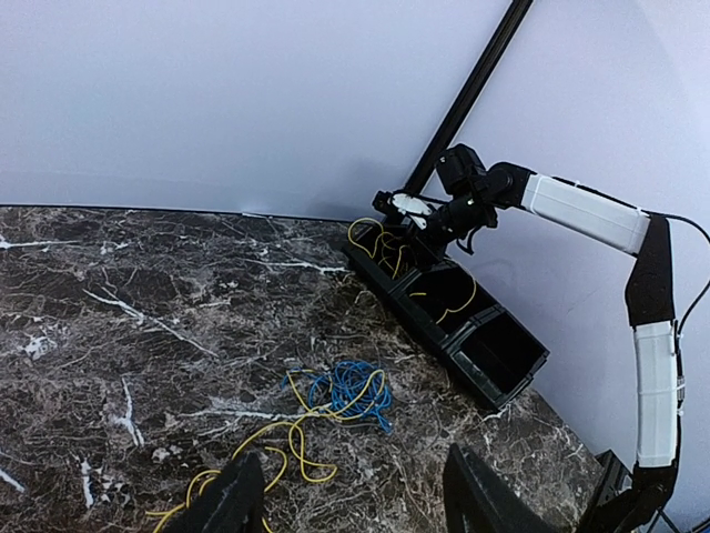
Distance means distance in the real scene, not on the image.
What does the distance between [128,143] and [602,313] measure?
845mm

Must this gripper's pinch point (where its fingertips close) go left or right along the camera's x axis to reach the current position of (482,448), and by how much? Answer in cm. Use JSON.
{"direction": "right", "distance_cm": 17.7}

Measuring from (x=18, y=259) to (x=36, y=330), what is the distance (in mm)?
112

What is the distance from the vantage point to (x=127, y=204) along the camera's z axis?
52.6cm

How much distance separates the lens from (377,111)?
694mm

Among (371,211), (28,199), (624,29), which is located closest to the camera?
(28,199)

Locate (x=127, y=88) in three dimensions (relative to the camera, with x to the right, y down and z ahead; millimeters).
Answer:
(-293, -240, 413)

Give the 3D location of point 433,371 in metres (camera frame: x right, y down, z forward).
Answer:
(0.127, 0.150, 0.532)

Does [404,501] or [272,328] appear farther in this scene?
[272,328]

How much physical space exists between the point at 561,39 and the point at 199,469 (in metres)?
0.935

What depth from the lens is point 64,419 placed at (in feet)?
0.788

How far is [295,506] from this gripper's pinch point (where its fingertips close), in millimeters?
251

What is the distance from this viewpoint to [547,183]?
46.1 centimetres

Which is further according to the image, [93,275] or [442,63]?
[442,63]

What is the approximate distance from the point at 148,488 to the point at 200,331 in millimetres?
189

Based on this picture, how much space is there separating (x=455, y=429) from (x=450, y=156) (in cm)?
40.6

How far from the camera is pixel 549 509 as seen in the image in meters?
0.390

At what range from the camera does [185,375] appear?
34.3 cm

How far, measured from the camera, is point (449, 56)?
687mm

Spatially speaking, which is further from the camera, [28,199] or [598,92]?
[598,92]

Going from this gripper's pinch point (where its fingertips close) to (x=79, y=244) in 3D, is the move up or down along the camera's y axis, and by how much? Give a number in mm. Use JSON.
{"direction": "up", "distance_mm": 83}

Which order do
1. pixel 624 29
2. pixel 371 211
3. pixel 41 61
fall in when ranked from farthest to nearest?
pixel 371 211 → pixel 624 29 → pixel 41 61

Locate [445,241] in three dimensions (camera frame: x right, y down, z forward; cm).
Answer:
(16.3, -4.3, 60.8)

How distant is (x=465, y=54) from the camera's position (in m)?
0.707

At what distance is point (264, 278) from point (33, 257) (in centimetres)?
31.3

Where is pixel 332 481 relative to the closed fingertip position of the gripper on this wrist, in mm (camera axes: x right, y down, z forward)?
(-15, 148, 230)

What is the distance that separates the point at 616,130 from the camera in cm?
56.1
